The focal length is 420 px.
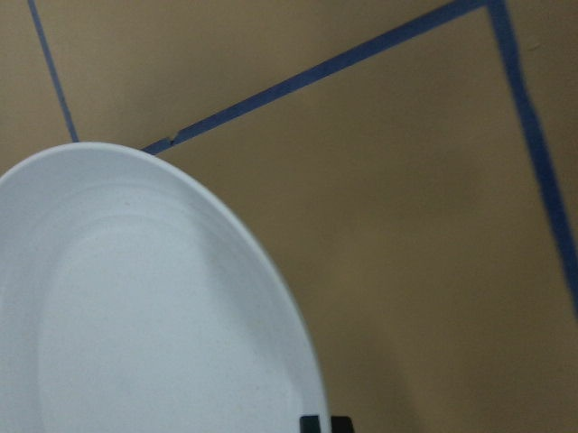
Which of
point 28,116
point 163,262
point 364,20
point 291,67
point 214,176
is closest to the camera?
point 163,262

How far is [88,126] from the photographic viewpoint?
417 millimetres

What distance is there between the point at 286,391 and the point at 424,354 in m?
0.16

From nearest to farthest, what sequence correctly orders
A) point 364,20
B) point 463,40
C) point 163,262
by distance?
1. point 163,262
2. point 463,40
3. point 364,20

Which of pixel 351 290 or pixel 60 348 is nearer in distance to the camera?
pixel 60 348

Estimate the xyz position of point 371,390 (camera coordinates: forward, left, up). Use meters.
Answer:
(0.312, -0.061, -0.131)

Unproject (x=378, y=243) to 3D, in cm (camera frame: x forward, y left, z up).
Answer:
(29.2, -6.2, -2.0)

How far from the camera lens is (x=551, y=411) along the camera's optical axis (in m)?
0.26

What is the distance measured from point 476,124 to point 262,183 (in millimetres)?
158

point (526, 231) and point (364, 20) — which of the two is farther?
point (364, 20)

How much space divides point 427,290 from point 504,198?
0.08 metres

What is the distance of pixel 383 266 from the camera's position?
0.29m

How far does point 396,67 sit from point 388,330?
0.18 meters

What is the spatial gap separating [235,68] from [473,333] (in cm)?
25.6

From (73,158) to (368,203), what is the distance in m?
0.18

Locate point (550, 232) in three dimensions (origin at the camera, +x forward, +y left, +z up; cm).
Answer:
(24.0, -15.0, -1.0)

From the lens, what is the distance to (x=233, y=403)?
17.2cm

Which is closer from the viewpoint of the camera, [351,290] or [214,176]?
[351,290]

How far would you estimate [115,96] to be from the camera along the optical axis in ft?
1.29

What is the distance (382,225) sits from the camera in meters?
0.29

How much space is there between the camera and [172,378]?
18.2 centimetres

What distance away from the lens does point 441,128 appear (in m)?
0.26

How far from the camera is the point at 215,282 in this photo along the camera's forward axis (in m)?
0.18
